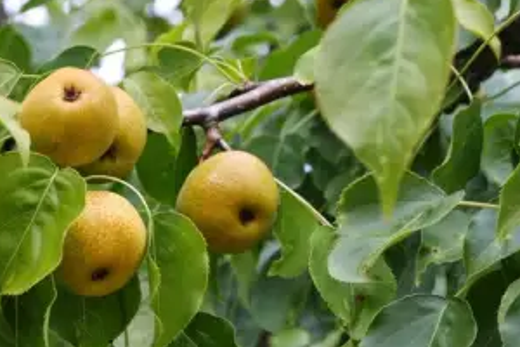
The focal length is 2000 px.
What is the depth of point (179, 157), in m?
0.974
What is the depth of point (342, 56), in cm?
72.0
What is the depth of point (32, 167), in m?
0.822
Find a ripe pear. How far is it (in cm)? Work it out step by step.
Position in the image: (103, 245)
Edge pixels: (84, 294), (122, 198)
Apparent size = sqrt((122 - 84)^2 + (294 - 198)^2) = 103 px
Real size ≈ 4.3 cm
Depth = focal length * real size / apparent size = 2000 * 4.3 / 103 = 83.5 cm
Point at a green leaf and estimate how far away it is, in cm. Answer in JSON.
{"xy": [387, 75], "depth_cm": 71.1}
